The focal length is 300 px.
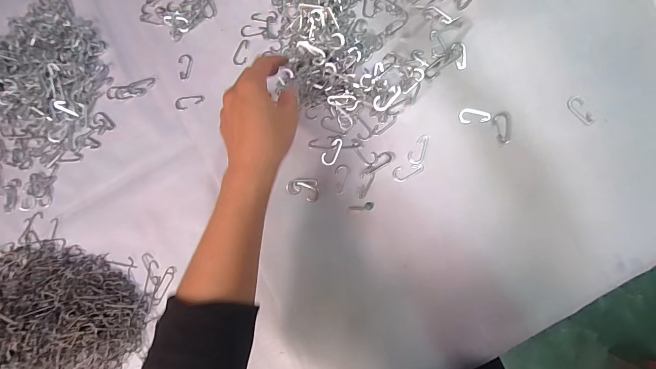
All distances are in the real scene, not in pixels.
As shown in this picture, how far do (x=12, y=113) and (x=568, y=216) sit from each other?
2.334 feet

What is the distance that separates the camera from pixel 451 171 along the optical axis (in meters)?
0.361

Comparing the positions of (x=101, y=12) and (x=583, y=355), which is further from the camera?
(x=583, y=355)

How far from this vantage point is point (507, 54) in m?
0.374

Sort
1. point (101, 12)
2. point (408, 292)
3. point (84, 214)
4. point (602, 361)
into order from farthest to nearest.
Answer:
point (602, 361) → point (101, 12) → point (84, 214) → point (408, 292)

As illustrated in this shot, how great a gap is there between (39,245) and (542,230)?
60.6 cm

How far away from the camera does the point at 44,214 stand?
0.394 metres

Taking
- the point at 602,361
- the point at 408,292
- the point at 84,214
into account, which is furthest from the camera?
the point at 602,361

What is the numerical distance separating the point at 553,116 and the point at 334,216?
28.9cm

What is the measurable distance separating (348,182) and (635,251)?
31.8cm

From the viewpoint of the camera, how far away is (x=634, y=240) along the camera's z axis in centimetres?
33.0

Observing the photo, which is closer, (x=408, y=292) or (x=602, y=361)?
(x=408, y=292)

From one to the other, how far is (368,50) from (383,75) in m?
0.039

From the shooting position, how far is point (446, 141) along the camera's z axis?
14.45 inches

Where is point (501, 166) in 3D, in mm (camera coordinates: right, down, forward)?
(207, -21, 361)

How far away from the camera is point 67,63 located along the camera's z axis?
16.07 inches

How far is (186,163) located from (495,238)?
375mm

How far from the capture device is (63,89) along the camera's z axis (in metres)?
0.405

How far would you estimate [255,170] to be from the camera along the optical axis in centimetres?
24.5

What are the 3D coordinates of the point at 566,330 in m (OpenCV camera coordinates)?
(0.799, 0.490, 1.015)

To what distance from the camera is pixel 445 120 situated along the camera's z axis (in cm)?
37.2

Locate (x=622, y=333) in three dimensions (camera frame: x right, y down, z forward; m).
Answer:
(0.981, 0.498, 1.011)

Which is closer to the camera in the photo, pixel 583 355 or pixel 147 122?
pixel 147 122
